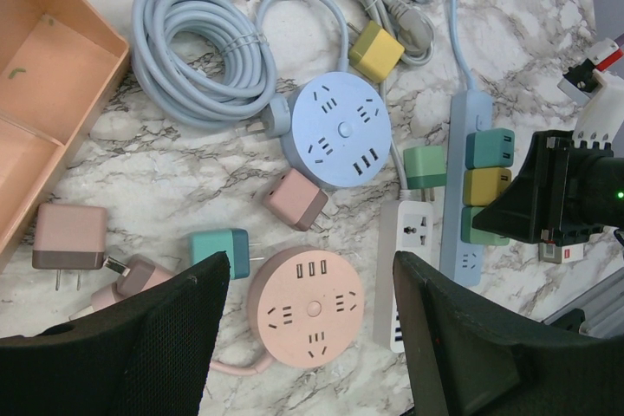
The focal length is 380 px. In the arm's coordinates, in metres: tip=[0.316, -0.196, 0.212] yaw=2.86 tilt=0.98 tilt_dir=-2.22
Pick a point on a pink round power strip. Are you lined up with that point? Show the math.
Pink round power strip: at (306, 292)
Spot straight below the gripper: (215, 237)
Error right in the picture ≈ 0.079 m
Error up in the picture ≈ -0.051 m
Picture right, in the arm's axes = (cos(yaw), sin(yaw)) = (cos(2.86), sin(2.86)) = (-0.961, 0.278)
Picture up, in the arm's axes = (-sin(yaw), cos(yaw)) = (-0.278, -0.961)
Move = error right · picture right + error up · picture up = 0.079 · (-0.961, 0.278) + (-0.051) · (-0.278, -0.961) = (-0.062, 0.071) m
Goal = tip + move = (0.316, -0.196) + (-0.062, 0.071) = (0.254, -0.125) m
Distance to move = √((-0.062)² + 0.071²) = 0.094 m
Lined up (within 0.02 m)? 0.094 ≥ 0.02, so no
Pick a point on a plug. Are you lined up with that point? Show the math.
Plug: at (296, 199)
Spot straight below the gripper: (215, 237)
Error right in the picture ≈ 0.070 m
Error up in the picture ≈ 0.032 m
Picture right, in the arm's axes = (cos(yaw), sin(yaw)) = (cos(2.86), sin(2.86)) = (-0.961, 0.278)
Picture up, in the arm's axes = (-sin(yaw), cos(yaw)) = (-0.278, -0.961)
Move = error right · picture right + error up · picture up = 0.070 · (-0.961, 0.278) + 0.032 · (-0.278, -0.961) = (-0.076, -0.011) m
Goal = tip + move = (0.316, -0.196) + (-0.076, -0.011) = (0.240, -0.207) m
Distance to move = √((-0.076)² + (-0.011)²) = 0.077 m
Lined up (within 0.02 m)? 0.077 ≥ 0.02, so no
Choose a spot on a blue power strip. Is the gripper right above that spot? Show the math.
Blue power strip: at (462, 255)
Spot straight below the gripper: (215, 237)
Error right in the picture ≈ 0.278 m
Error up in the picture ≈ -0.028 m
Picture right, in the arm's axes = (cos(yaw), sin(yaw)) = (cos(2.86), sin(2.86)) = (-0.961, 0.278)
Picture up, in the arm's axes = (-sin(yaw), cos(yaw)) = (-0.278, -0.961)
Move = error right · picture right + error up · picture up = 0.278 · (-0.961, 0.278) + (-0.028) · (-0.278, -0.961) = (-0.259, 0.104) m
Goal = tip + move = (0.316, -0.196) + (-0.259, 0.104) = (0.057, -0.092) m
Distance to move = √((-0.259)² + 0.104²) = 0.279 m
Lined up (within 0.02 m)? 0.279 ≥ 0.02, so no
